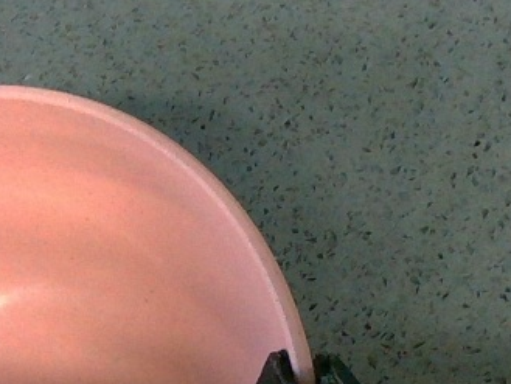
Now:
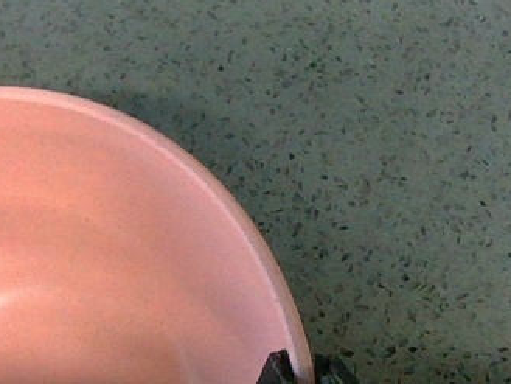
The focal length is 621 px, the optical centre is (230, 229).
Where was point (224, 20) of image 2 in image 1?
[225, 30]
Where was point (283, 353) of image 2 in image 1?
on the gripper
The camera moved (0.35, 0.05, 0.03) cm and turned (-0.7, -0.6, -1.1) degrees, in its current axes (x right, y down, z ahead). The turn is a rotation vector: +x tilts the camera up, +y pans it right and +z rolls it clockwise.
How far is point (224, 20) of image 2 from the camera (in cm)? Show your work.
Match in image 1: (225, 30)
Lens distortion: small
Corrected for the turn = (225, 30) rotated by (0.7, 0.6, 1.1) degrees = (235, 22)
Shift in x = 235 - 224 = 11 px
Pixels from centre = 235 - 230 = 5 px
Depth = (focal length * move right - pixels from centre * move ahead) / shift = (621 * 0.35 - 5 * 0.03) / 11 = (217.35 - 0.15) / 11 = 217.2 / 11 = 19.7 cm
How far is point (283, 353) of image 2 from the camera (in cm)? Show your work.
Match in image 1: it moves with the camera, so can't triangulate
Estimated depth: about 9.5 cm
